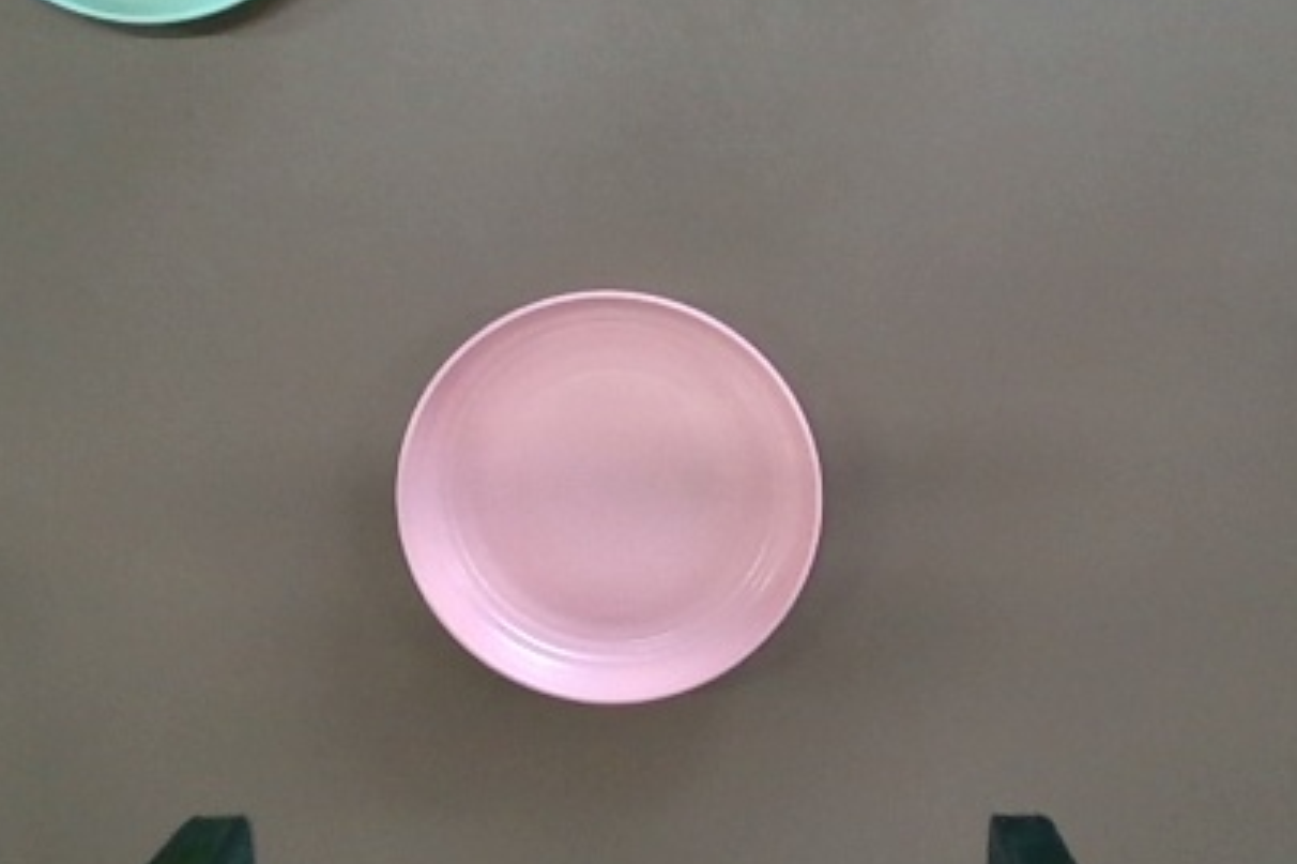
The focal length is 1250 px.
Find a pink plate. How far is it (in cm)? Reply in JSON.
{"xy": [611, 480], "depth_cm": 60.3}
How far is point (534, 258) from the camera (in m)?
0.59
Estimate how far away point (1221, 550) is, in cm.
60.8
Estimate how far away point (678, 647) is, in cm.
60.6
